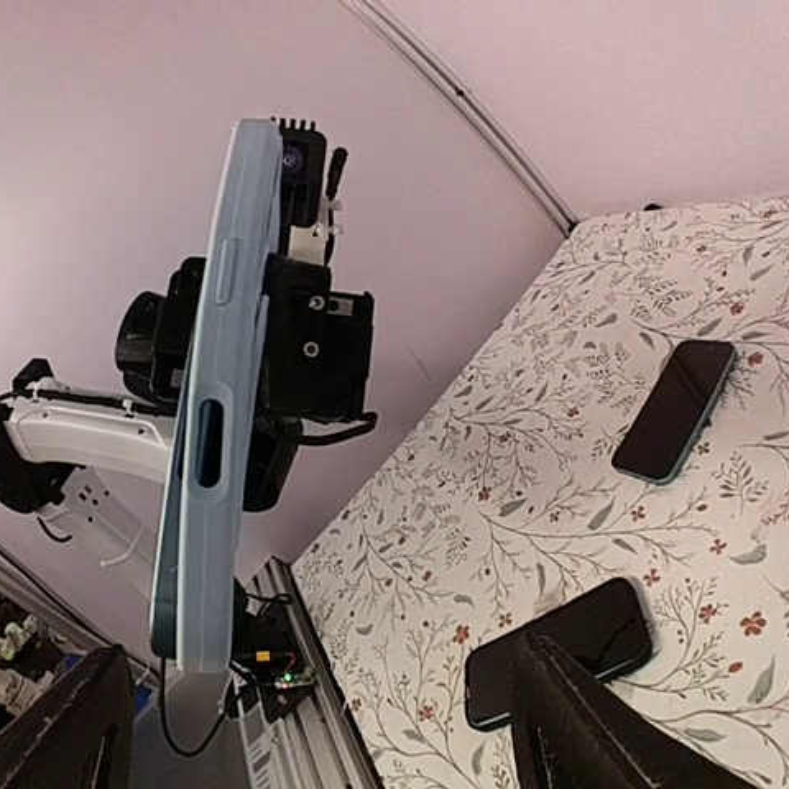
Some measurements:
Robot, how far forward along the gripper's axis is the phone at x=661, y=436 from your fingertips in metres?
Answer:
0.287 m
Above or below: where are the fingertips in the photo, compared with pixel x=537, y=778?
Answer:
Above
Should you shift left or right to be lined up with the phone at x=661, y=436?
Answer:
Right
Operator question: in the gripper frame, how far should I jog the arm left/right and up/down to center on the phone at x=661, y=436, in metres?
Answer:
0.292 m to the right, then 0.118 m down
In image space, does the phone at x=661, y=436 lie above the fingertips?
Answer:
Yes
